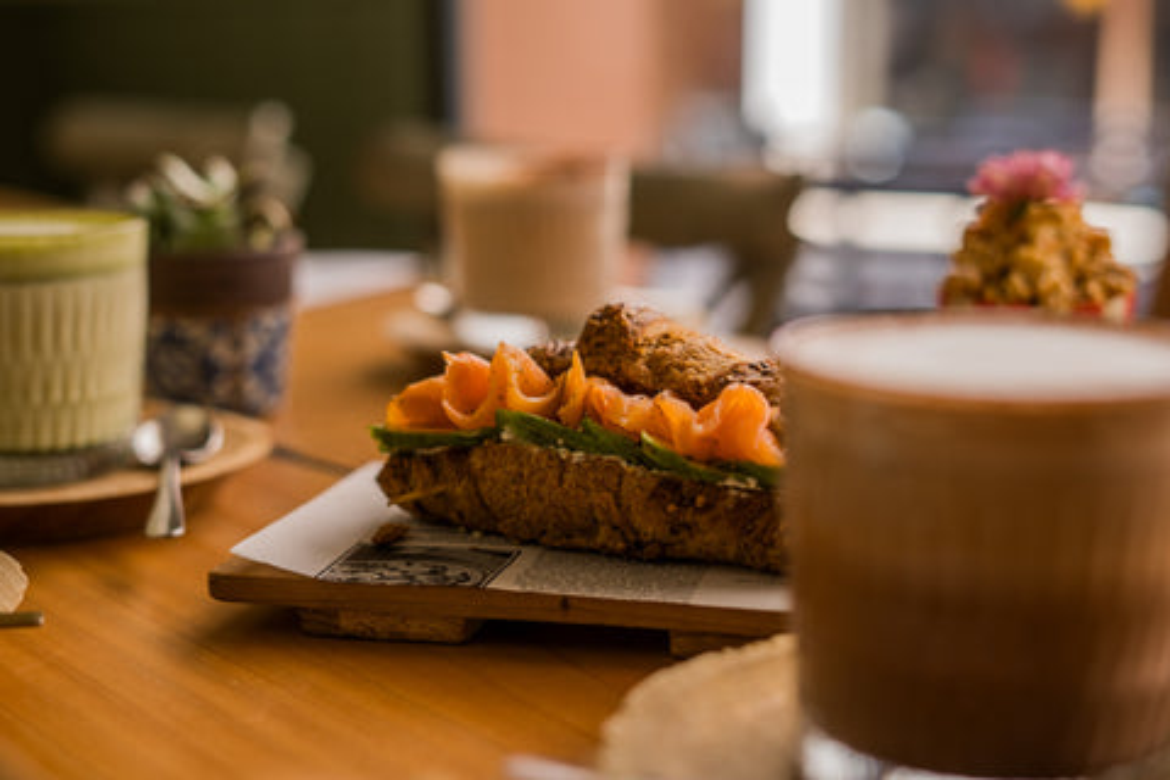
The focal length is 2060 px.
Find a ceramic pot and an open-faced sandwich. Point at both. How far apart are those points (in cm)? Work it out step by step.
Ceramic pot: at (223, 327), depth ≈ 93.3 cm
Open-faced sandwich: at (598, 442), depth ≈ 69.0 cm
Offset across the image ≈ 17.5 cm
Depth offset = 93.3 - 69.0 = 24.3 cm
Distance = √(offset across the image² + depth offset²) = √(17.5² + 24.3²) = 29.9 cm
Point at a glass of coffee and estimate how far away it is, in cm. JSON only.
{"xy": [532, 232], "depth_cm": 107.3}
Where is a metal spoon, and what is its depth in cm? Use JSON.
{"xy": [169, 459], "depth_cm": 79.2}
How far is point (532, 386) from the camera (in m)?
0.72
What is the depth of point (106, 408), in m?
0.79
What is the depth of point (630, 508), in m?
0.68
